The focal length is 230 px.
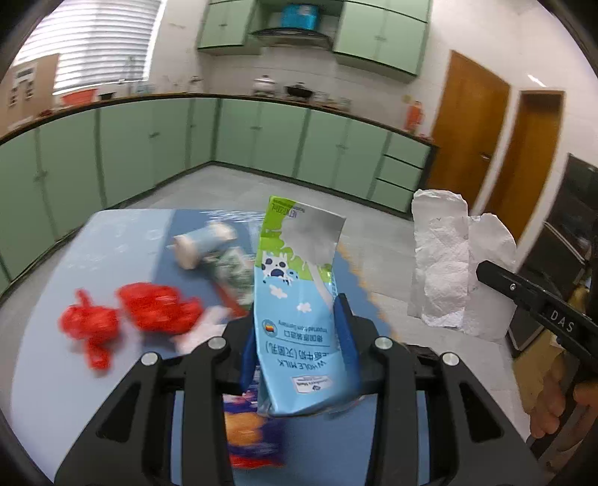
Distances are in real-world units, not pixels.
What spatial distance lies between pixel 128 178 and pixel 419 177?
236.0 cm

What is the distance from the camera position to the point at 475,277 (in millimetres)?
148

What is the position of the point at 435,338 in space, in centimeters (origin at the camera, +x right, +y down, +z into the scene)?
(66.3, 46.4, 92.6)

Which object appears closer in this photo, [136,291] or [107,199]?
[136,291]

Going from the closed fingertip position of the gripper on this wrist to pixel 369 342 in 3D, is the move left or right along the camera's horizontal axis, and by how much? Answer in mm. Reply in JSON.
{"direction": "right", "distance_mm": 26}

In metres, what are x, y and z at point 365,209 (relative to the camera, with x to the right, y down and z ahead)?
(0.592, -0.322, 2.043)

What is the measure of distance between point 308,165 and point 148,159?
1.394 metres

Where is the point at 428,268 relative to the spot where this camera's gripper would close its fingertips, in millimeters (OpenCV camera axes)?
(108, -15, 41)

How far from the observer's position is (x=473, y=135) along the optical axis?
185.8cm

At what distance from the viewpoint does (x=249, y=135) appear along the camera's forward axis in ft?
6.665

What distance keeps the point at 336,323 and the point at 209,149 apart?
8.073ft

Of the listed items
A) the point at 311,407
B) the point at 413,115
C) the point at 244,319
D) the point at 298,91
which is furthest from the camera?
the point at 298,91

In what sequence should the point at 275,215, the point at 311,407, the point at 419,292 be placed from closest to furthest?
the point at 311,407, the point at 275,215, the point at 419,292

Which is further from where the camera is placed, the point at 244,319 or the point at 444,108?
the point at 444,108

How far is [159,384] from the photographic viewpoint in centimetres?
5.7

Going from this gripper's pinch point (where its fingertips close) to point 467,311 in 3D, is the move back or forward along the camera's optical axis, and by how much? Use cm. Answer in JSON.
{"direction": "forward", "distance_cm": 1.9}

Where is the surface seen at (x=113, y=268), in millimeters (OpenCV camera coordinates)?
(-299, 37, 274)

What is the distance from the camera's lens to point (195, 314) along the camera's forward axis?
0.237 m

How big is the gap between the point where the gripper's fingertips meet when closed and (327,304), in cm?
2.1

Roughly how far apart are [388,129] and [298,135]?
80.5 cm

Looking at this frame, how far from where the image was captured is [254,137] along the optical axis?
2031mm

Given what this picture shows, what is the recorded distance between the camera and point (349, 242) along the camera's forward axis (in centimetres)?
151.0

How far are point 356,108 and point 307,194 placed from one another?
1154 mm

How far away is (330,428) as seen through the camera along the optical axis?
0.575 feet

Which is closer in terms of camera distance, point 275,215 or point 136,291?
point 275,215

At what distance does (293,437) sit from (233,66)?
318.9cm

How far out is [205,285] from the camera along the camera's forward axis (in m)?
0.302
